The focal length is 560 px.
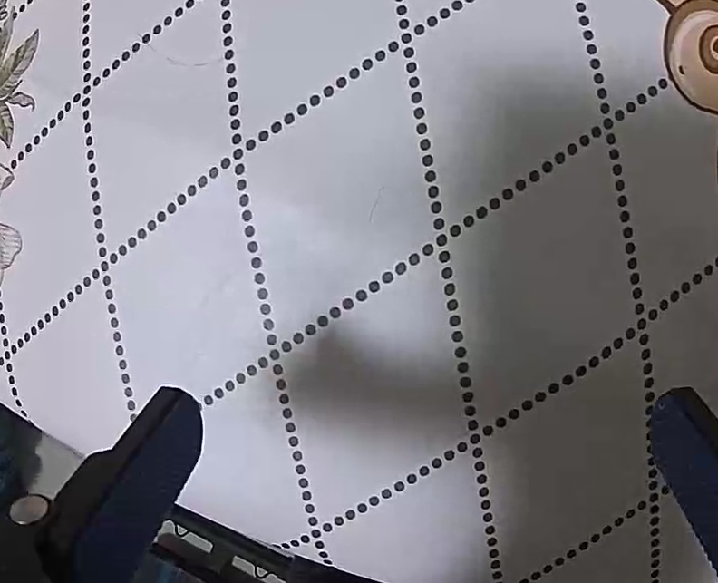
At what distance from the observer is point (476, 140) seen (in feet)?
0.517

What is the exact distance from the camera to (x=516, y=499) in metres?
0.170

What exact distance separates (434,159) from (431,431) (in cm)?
8.5

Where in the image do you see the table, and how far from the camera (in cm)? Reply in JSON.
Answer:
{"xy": [327, 21], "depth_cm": 15.7}

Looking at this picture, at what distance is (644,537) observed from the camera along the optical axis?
16.6 cm

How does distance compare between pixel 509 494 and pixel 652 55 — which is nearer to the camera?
pixel 652 55

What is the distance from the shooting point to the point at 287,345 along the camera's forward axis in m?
0.172

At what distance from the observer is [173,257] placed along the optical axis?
0.172 m

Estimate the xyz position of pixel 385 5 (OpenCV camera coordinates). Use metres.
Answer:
(0.007, -0.088, 0.155)

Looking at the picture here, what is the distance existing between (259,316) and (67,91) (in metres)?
0.108

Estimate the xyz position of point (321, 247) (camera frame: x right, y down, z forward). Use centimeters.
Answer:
(-1.1, -1.3, 16.6)

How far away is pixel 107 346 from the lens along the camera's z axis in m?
0.179

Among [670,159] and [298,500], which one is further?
[298,500]

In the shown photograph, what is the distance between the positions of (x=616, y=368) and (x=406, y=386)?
0.067 meters

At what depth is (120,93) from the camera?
0.168 m

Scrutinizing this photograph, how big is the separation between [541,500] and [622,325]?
0.064m

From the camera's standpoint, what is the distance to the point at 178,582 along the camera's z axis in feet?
2.928

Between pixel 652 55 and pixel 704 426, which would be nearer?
pixel 704 426
